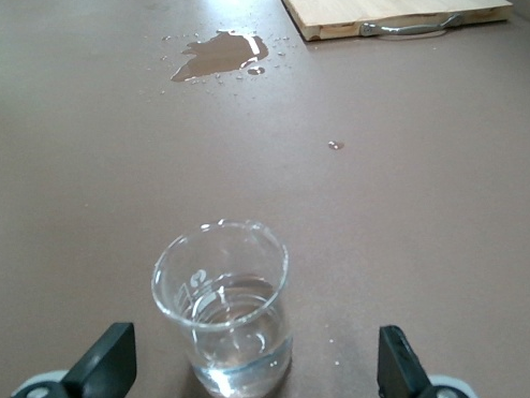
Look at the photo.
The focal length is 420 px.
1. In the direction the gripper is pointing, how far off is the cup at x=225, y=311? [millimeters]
36
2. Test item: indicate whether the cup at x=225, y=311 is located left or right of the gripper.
left
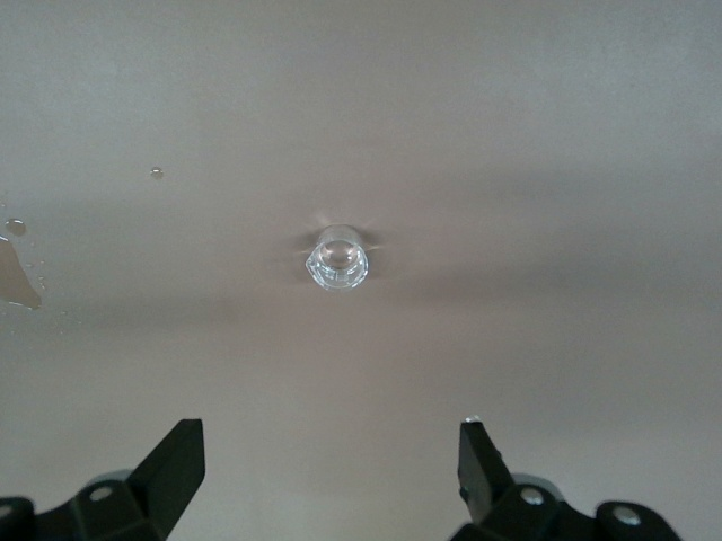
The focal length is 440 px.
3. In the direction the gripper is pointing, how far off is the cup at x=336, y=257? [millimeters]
269
